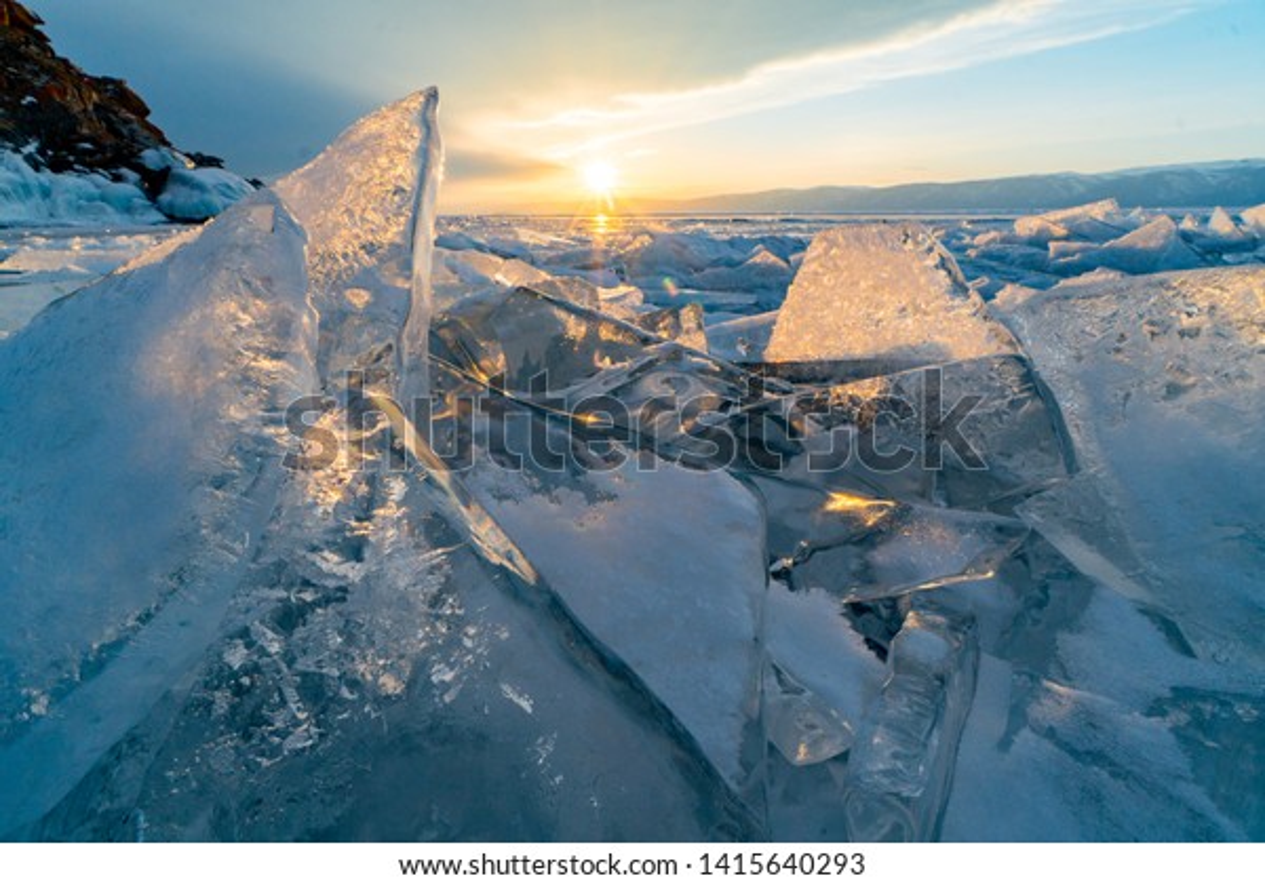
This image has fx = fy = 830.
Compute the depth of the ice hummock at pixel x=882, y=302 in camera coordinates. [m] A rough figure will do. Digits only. 1.75
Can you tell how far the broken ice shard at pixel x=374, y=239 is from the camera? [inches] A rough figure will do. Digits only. 53
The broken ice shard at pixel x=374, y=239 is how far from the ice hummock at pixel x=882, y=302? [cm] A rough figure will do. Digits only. 103
